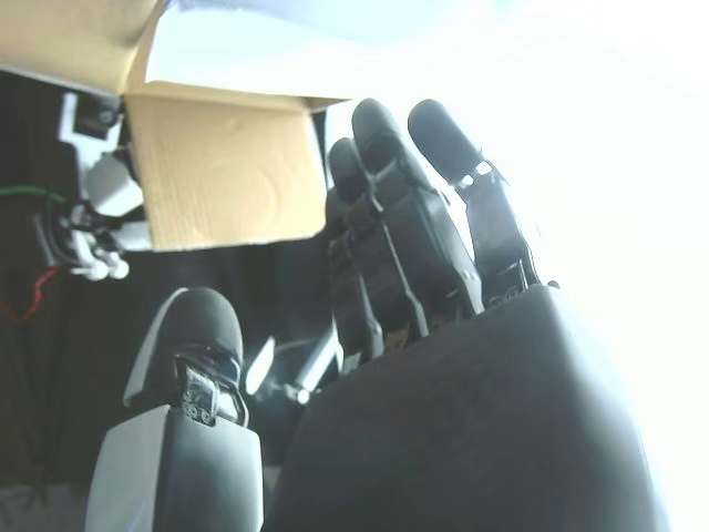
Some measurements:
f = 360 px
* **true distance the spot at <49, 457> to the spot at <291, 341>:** 74.1 centimeters
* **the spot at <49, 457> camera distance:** 81.7 centimeters
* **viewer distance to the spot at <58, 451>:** 81.3 centimeters
